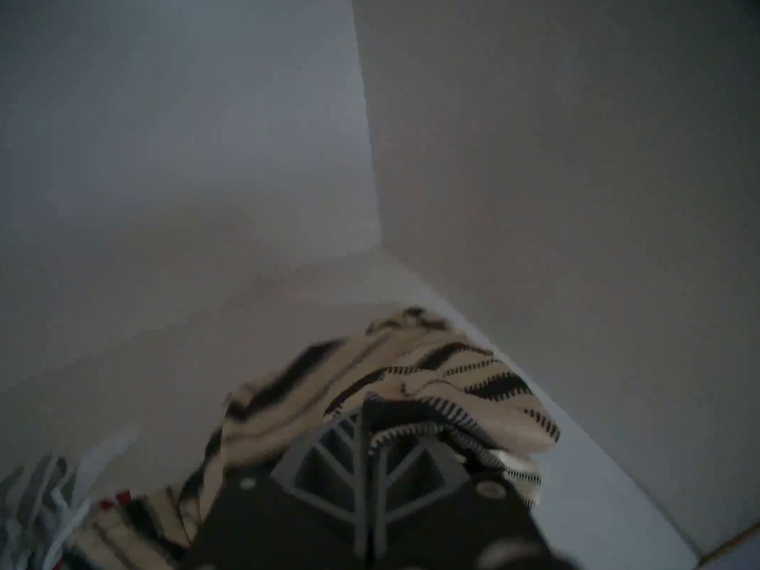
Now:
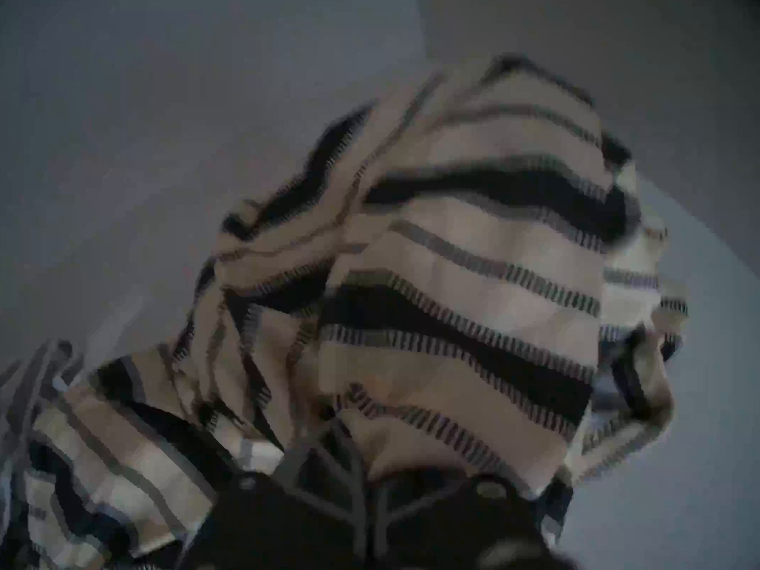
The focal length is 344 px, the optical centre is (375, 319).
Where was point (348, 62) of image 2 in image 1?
[320, 242]
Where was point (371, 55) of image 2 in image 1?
[338, 238]
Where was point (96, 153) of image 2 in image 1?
[100, 286]
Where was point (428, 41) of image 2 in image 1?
[382, 230]
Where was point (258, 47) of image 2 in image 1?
[251, 226]
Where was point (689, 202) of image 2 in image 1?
[554, 389]
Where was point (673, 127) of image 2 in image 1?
[541, 339]
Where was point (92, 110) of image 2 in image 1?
[103, 252]
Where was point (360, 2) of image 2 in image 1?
[334, 200]
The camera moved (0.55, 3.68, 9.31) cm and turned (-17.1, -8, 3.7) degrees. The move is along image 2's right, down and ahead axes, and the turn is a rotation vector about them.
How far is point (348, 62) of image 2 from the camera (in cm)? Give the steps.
Same point in image 1: (320, 242)
Lens distortion: too large to triangulate
Estimated depth ≈ 35.6 cm
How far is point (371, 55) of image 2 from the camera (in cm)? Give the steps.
Same point in image 1: (338, 238)
Lens distortion: too large to triangulate
Estimated depth ≈ 35.9 cm
